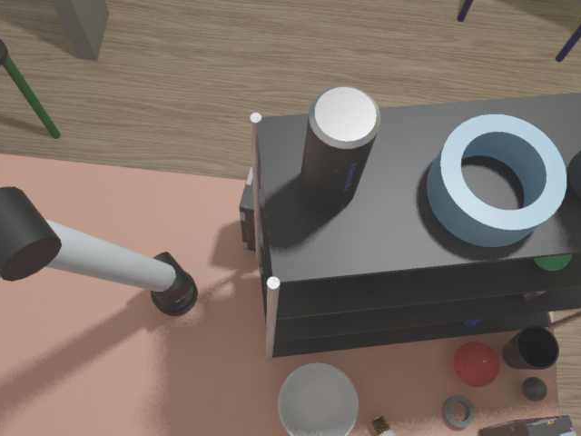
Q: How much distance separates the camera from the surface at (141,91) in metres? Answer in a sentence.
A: The surface at (141,91) sits 2.023 meters from the camera.
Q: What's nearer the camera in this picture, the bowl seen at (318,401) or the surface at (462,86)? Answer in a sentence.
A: Out of the bowl seen at (318,401) and the surface at (462,86), closest to the camera is the bowl seen at (318,401).
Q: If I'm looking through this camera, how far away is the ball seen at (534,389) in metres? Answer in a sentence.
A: The depth of the ball seen at (534,389) is 0.961 meters.
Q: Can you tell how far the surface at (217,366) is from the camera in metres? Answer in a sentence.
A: Seen from the camera, the surface at (217,366) lies at a depth of 0.990 meters.
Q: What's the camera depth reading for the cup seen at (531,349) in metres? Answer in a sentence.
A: Judging by eye, the cup seen at (531,349) is 1.007 meters from the camera.
